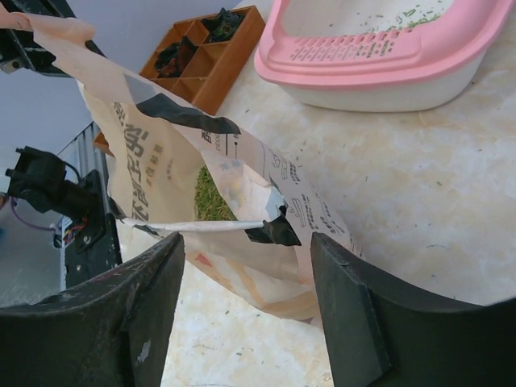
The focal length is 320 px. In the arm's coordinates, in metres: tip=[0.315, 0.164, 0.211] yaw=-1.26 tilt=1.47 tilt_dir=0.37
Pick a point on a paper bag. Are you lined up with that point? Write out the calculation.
Paper bag: pixel (262, 270)
Spot straight below the gripper: (351, 319)
Gap right in the image ~ -0.019 m
Gap up in the image ~ 0.004 m
Image right, in the arm's axes = (cos(yaw), sin(yaw)) = (cos(-1.26), sin(-1.26)) = (0.306, -0.952)
Image up, in the arm's axes = (-sin(yaw), cos(yaw)) = (0.952, 0.306)
Move = gap right * image right + gap up * image up = -0.019 * (0.306, -0.952) + 0.004 * (0.952, 0.306) = (-0.002, 0.019) m
Goal = tip + move = (0.315, 0.164) + (-0.002, 0.019) = (0.313, 0.183) m
Distance to move = sqrt((-0.002)**2 + 0.019**2) = 0.019 m
Lined up (within 0.02 m)? 0.019 < 0.02, so yes
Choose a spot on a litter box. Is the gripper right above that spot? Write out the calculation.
Litter box: pixel (379, 56)
Spot straight below the gripper: (351, 319)
Gap right in the image ~ 0.087 m
Gap up in the image ~ 0.217 m
Image right, in the arm's axes = (cos(yaw), sin(yaw)) = (cos(-1.26), sin(-1.26)) = (0.306, -0.952)
Image up, in the arm's axes = (-sin(yaw), cos(yaw)) = (0.952, 0.306)
Move = gap right * image right + gap up * image up = 0.087 * (0.306, -0.952) + 0.217 * (0.952, 0.306) = (0.233, -0.016) m
Goal = tip + move = (0.315, 0.164) + (0.233, -0.016) = (0.548, 0.148) m
Distance to move = sqrt(0.233**2 + (-0.016)**2) = 0.234 m
Lined up (within 0.02 m)? 0.234 >= 0.02, so no
